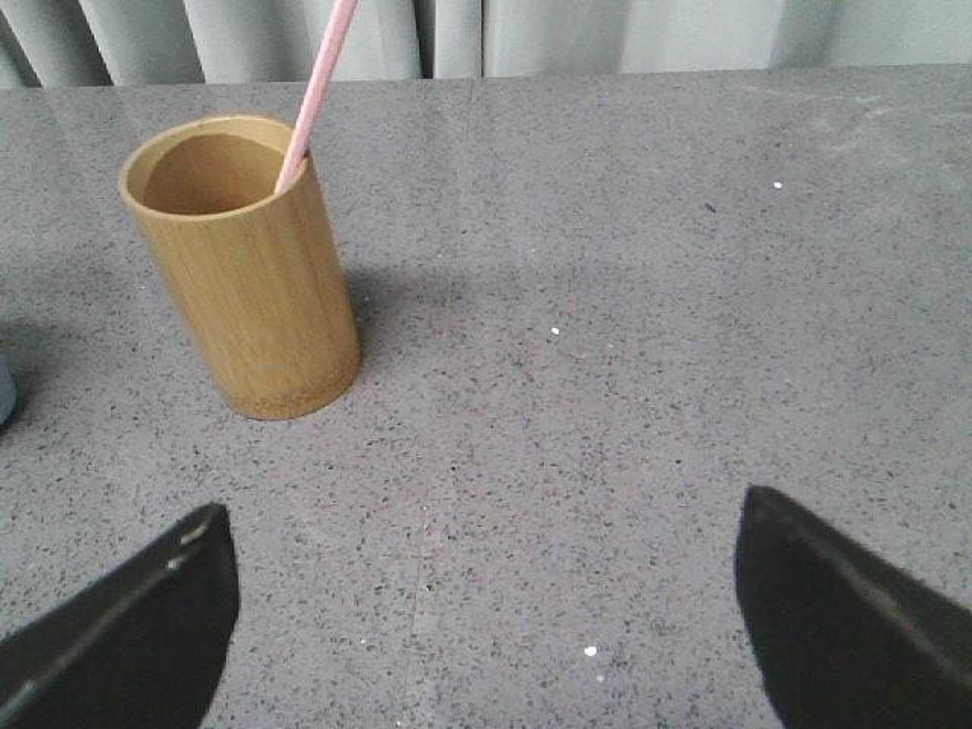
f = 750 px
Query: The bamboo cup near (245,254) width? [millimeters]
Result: 74 mm
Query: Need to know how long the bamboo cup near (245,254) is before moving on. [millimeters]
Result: 147 mm
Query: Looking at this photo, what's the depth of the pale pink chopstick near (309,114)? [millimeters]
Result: 303 mm
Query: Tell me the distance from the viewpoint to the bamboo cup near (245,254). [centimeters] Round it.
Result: 30 cm
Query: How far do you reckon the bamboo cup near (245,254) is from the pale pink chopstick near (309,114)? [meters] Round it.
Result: 0.06 m
